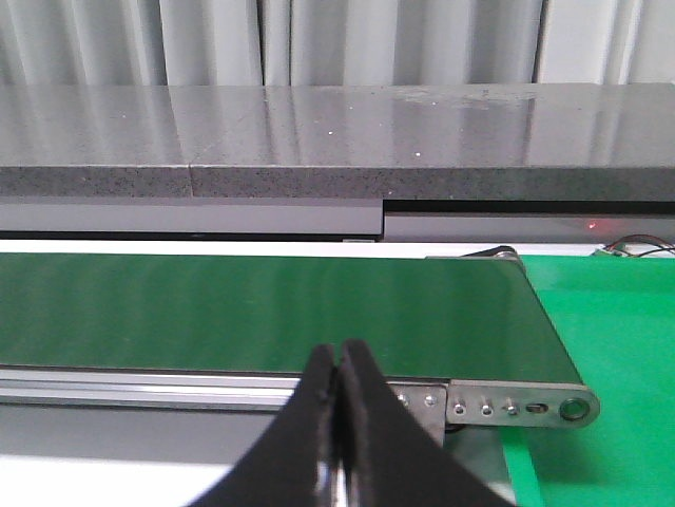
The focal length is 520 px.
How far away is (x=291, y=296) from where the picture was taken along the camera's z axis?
1.243 ft

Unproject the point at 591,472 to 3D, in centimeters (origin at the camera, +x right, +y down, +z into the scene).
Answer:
(15.4, 13.9, 31.4)

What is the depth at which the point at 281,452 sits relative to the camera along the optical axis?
0.240ft

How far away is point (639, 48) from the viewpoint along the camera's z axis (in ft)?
3.608

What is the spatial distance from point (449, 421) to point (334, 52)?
0.999 m

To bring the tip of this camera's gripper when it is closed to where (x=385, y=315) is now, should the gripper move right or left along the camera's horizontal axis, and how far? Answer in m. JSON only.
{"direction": "right", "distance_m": 0.032}

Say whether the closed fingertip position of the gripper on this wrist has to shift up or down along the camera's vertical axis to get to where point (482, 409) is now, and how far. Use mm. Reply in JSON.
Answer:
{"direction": "down", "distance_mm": 61}

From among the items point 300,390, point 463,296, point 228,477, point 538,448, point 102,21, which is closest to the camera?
point 228,477

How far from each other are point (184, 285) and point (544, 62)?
101.2 centimetres

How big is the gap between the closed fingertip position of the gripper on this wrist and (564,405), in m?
0.217

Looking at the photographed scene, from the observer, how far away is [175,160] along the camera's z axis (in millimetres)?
609

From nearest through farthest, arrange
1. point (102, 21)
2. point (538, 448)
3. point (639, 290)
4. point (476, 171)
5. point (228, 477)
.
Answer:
point (228, 477) → point (538, 448) → point (639, 290) → point (476, 171) → point (102, 21)

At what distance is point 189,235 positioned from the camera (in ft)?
2.094

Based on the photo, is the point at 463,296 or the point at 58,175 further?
the point at 58,175

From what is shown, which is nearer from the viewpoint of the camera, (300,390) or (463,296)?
(300,390)

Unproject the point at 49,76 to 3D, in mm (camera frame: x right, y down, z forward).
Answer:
(-622, -359, 1144)

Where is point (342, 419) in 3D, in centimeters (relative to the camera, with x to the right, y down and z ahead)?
(0.1, 3.1, 9.1)

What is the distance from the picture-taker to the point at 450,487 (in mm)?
64

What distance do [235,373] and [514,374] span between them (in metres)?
0.159

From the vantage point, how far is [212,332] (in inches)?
13.35

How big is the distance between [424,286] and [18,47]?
1125 millimetres

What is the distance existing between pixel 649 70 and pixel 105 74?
1183mm

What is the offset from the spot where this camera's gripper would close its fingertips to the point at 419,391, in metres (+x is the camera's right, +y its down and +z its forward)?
(0.045, 0.053, 0.177)

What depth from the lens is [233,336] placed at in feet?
1.099

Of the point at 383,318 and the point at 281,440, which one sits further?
the point at 383,318

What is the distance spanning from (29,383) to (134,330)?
0.213ft

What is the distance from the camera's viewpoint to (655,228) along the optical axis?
60.1 cm
